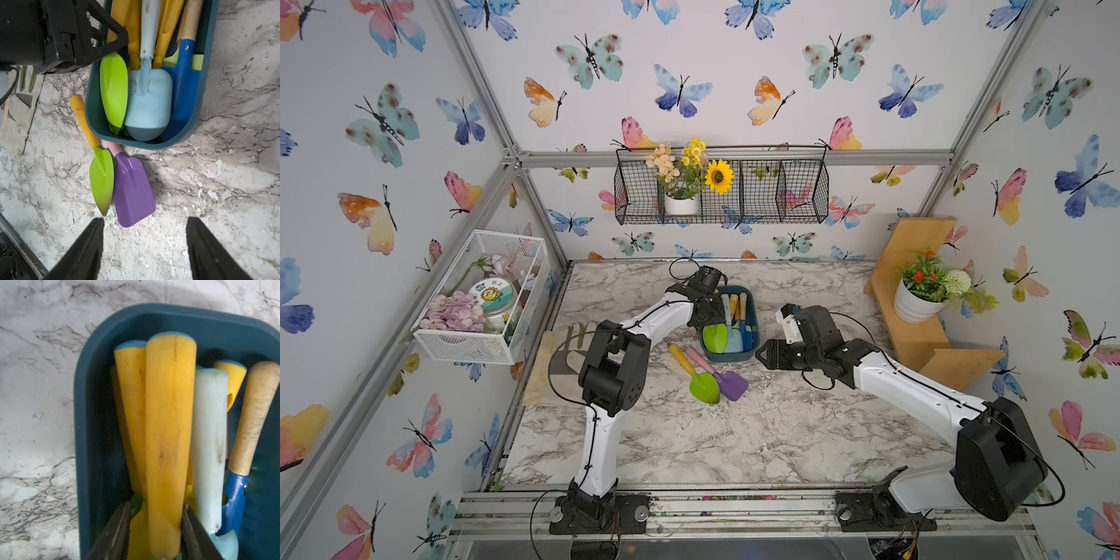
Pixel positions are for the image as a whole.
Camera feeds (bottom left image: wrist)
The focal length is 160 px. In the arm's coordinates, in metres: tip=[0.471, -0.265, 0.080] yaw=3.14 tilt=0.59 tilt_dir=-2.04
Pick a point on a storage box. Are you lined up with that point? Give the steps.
Storage box: pixel (82, 425)
Going straight down, the gripper lands at: (153, 511)
Offset right in the picture ≈ -0.039 m
Offset up in the picture ≈ 0.048 m
Picture right, in the arm's axes = (cos(yaw), sin(yaw)) = (cos(3.14), sin(3.14)) = (-1.000, 0.002)
Picture up, in the arm's axes = (-sin(yaw), cos(yaw)) = (-0.002, -1.000)
Move = offset right · picture right + offset up · picture up = -0.039 · (-1.000, 0.002) + 0.048 · (-0.002, -1.000) = (0.039, -0.048) m
New position = tip + move = (0.471, -0.265) + (0.039, -0.048) = (0.510, -0.313) m
Length of the move = √(0.039² + (-0.048)²) = 0.062 m
Lined up (within 0.02 m)? 0.062 ≥ 0.02, so no
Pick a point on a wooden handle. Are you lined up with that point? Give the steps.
Wooden handle: pixel (254, 418)
Going straight down, the gripper lands at: (153, 511)
Offset right in the picture ≈ 0.088 m
Offset up in the picture ≈ 0.054 m
Picture right, in the arm's axes = (cos(yaw), sin(yaw)) = (cos(3.14), sin(3.14)) = (-1.000, 0.002)
Picture up, in the arm's axes = (-sin(yaw), cos(yaw)) = (-0.002, -1.000)
Move = offset right · picture right + offset up · picture up = 0.088 · (-1.000, 0.002) + 0.054 · (-0.002, -1.000) = (-0.088, -0.054) m
New position = tip + move = (0.471, -0.265) + (-0.088, -0.054) = (0.383, -0.319) m
Length of the move = √((-0.088)² + (-0.054)²) = 0.103 m
Lined up (within 0.02 m)? 0.103 ≥ 0.02, so no
